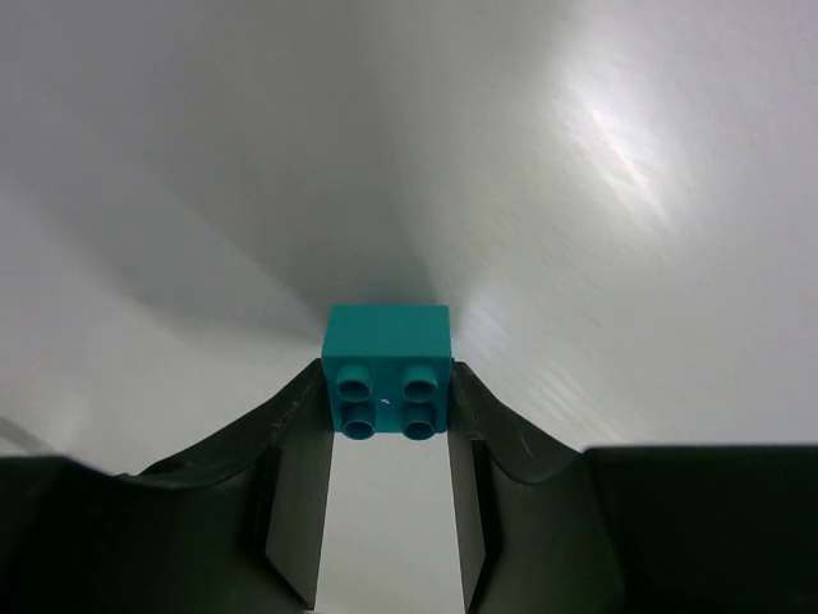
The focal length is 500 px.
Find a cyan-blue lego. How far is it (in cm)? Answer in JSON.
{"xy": [387, 352], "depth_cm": 12.4}
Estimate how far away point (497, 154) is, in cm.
11.7
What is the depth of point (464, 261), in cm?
13.5
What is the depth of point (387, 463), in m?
0.193
